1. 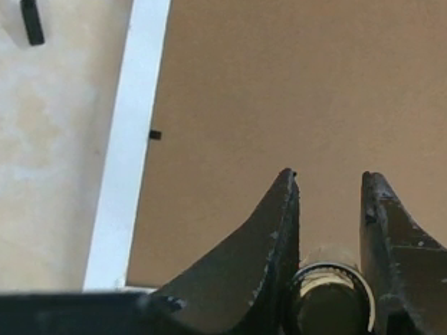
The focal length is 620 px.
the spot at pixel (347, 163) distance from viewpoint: 35.3 centimeters
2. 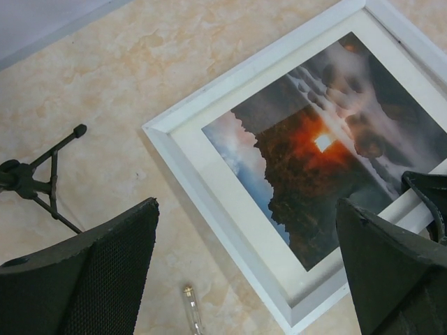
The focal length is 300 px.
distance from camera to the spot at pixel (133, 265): 11.8 centimeters
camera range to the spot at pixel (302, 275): 41.9 centimeters
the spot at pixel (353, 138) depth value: 45.7 centimeters
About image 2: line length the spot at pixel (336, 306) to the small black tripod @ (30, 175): 43.9 centimeters
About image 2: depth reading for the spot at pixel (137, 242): 12.2 centimeters
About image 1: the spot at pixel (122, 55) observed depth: 33.7 centimeters
